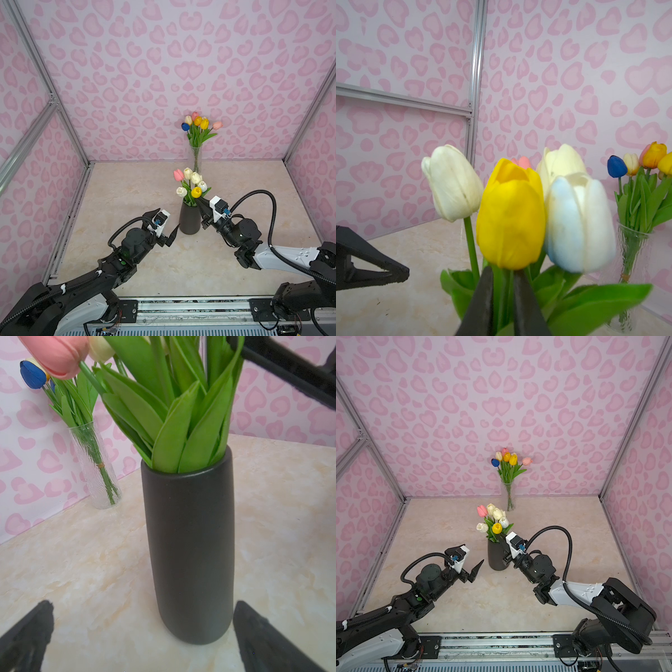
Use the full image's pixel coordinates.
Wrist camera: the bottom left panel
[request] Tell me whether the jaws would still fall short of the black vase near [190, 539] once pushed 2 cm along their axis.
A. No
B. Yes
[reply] B
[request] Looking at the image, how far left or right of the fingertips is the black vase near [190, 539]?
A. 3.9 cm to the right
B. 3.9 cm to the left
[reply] A
